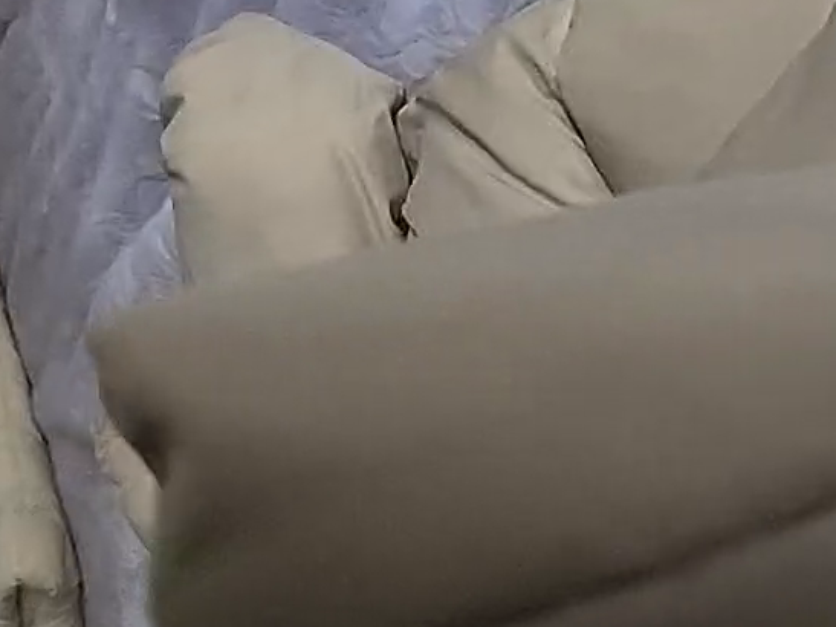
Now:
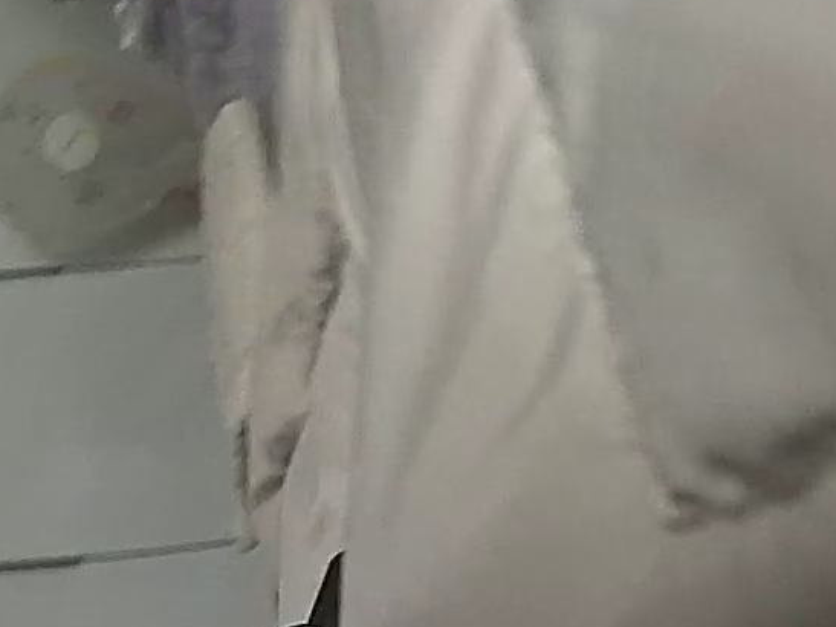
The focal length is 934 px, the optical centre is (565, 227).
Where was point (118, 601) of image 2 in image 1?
out of view
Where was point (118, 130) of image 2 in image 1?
out of view
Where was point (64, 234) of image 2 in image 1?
out of view
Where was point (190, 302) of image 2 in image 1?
out of view
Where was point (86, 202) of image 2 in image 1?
out of view
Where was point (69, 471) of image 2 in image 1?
out of view
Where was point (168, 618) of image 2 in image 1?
out of view
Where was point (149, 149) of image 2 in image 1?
out of view
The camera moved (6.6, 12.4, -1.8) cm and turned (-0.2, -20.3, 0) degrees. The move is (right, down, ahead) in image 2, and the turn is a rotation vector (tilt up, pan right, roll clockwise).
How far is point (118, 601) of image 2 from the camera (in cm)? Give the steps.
In image 1: out of view, so can't triangulate
Depth by eye: about 165.9 cm
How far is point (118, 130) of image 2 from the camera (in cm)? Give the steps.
In image 1: out of view, so can't triangulate
Depth by eye: about 188.0 cm
